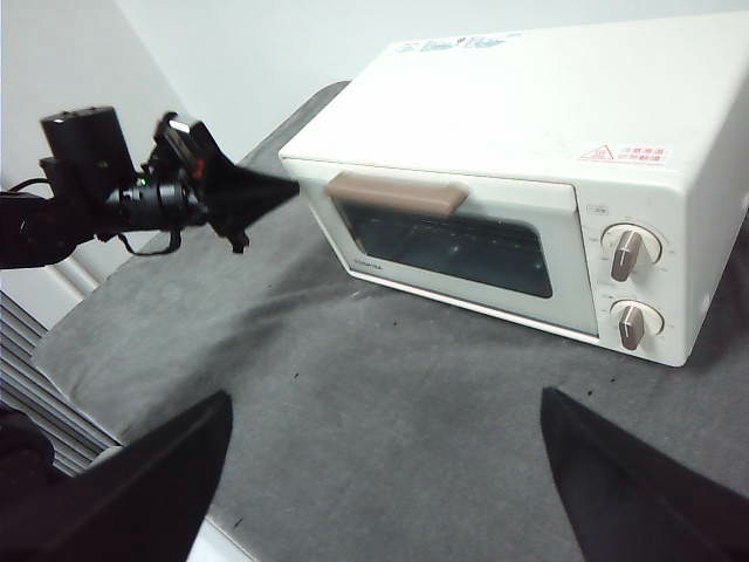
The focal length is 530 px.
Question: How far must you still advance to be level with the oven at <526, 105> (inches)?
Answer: 13.0 inches

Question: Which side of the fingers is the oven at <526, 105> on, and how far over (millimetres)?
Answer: 111 millimetres right

